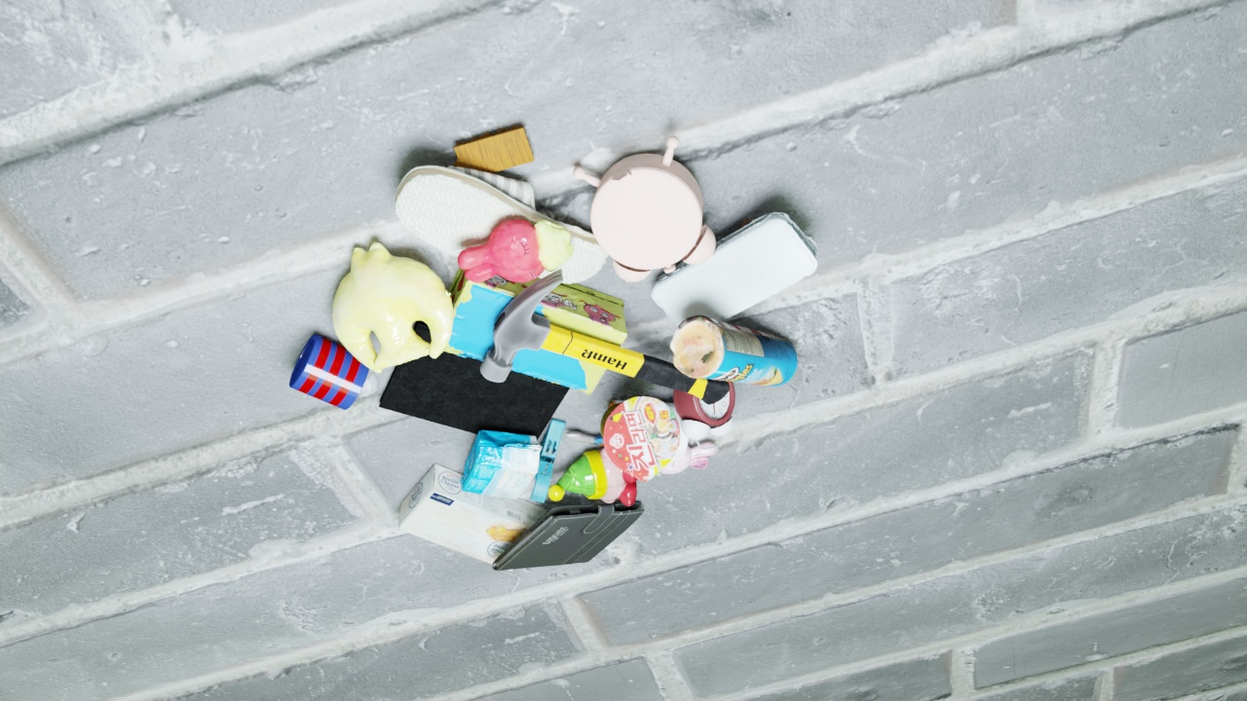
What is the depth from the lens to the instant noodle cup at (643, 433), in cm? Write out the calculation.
Edge pixels: (601, 437), (685, 437)
Real size parallel to the image plane ≈ 11.0 cm
Size in the image = 685 - 601 = 84 px
Focal length ≈ 890 px
Depth = focal length · real size / size in the image = 890 · 11.0 / 84 = 116.5 cm
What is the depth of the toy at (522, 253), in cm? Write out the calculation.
Edge pixels: (461, 252), (572, 253)
Real size parallel to the image plane ≈ 12.9 cm
Size in the image = √((572 - 461)² + (253 - 252)²) = 111 px
Depth = focal length · real size / size in the image = 890 · 12.9 / 111 = 103.4 cm
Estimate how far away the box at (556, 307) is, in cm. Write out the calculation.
Edge pixels: (451, 291), (625, 342)
Real size parallel to the image plane ≈ 23.2 cm
Size in the image = √((625 - 451)² + (342 - 291)²) = 181 px
Depth = focal length · real size / size in the image = 890 · 23.2 / 181 = 114.1 cm
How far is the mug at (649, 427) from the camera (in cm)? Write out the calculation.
Edge pixels: (603, 427), (681, 427)
Real size parallel to the image plane ≈ 11.2 cm
Size in the image = 681 - 603 = 78 px
Depth = focal length · real size / size in the image = 890 · 11.2 / 78 = 127.8 cm
